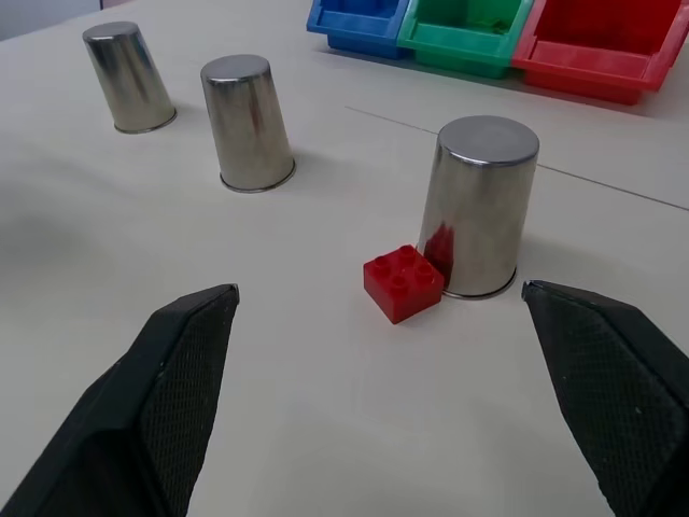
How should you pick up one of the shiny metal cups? Grip it gently around its sides and lift it straight up, since it may be smooth and slippery.
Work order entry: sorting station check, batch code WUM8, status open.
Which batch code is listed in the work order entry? WUM8
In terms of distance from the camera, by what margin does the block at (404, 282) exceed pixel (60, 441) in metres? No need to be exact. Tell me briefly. Relative to pixel (60, 441), the block at (404, 282) is further back by 0.16 m.
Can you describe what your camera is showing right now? Three shiny metal cups stand upside down on a white table, with a red toy brick beside the nearest one, blue, green and red plastic bins at the back, and two black gripper fingers in the foreground.
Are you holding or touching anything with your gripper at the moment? No, my gripper fingers are open with nothing between them.
